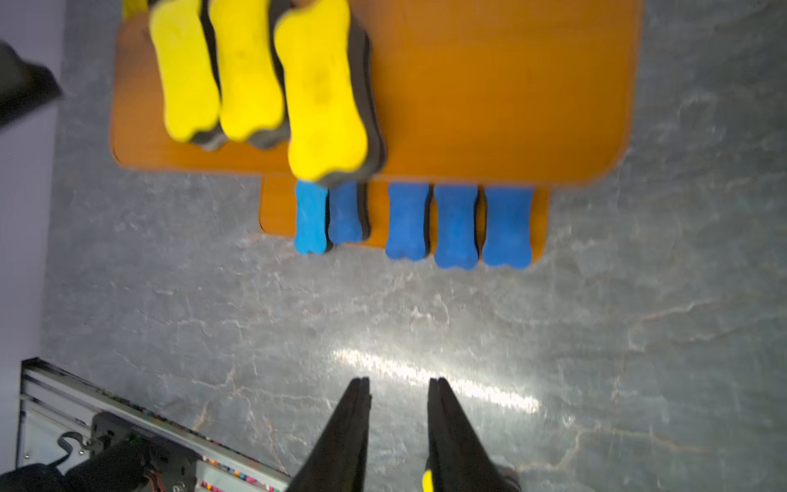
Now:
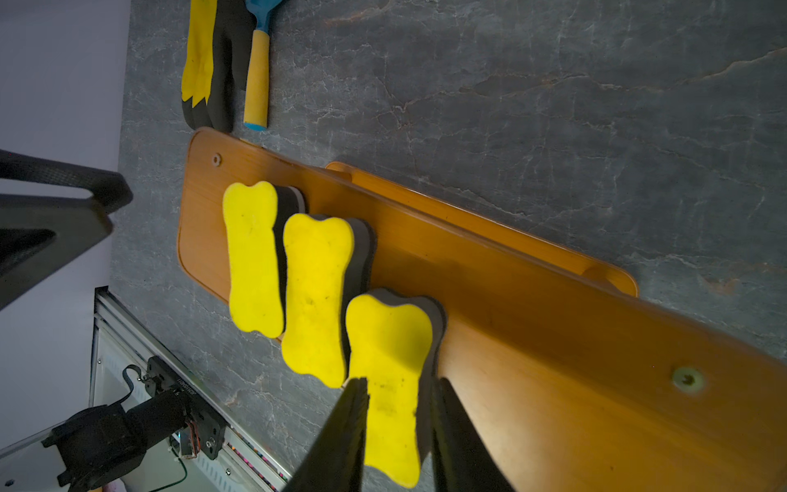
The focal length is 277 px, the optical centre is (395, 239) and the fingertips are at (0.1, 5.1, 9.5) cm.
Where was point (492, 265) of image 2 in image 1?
out of view
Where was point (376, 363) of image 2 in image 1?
[308, 61]
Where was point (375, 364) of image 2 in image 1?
[307, 62]
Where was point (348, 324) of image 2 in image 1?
[278, 48]
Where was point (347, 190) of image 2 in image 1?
out of view
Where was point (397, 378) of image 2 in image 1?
[328, 61]
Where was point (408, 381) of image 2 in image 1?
[337, 55]
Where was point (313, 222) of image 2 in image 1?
out of view
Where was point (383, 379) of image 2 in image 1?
[316, 71]
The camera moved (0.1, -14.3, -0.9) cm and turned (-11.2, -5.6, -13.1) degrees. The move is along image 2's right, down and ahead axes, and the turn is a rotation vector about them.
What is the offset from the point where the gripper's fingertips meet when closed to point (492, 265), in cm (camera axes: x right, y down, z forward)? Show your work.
In image 1: out of view, so can't triangulate
Depth by eye ≈ 11.0 cm
Right of the camera = (x - centre x) · depth / focal length = (492 - 395) · 11.0 / 277 = 3.9 cm
Down from the camera = (y - centre y) · depth / focal length = (265 - 239) · 11.0 / 277 = 1.0 cm
From the fingertips = (right, down, depth) - fingertips = (3.9, 1.0, 11.0) - (0.1, 5.1, 9.5) = (3.8, -4.1, 1.5) cm
Is that point where the fingertips would close? no
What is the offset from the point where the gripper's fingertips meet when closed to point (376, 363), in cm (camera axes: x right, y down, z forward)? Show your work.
In image 1: (308, 61)
Lens distortion: small
Without the rotation = (308, 61) rotated by (11.2, 5.6, 13.1) degrees = (380, -38)
Parallax in y = -38 - 363 = -401 px
Pixels from centre = -38 - 239 = -277 px
Depth = (focal length · move down - pixels from centre · move ahead) / parallax = (277 · (-14.3) - (-277) · (-0.9)) / (-401) = (-3961.1 - 249.3) / (-401) = -4210.4 / (-401) = 10.5 cm
Right of the camera ≈ -0.7 cm
Down from the camera ≈ 4.4 cm
From the fingertips = (right, down, depth) - fingertips = (-0.7, 4.4, 10.5) - (0.1, 5.1, 9.5) = (-0.8, -0.7, 1.0) cm
Is that point where the fingertips would close? maybe
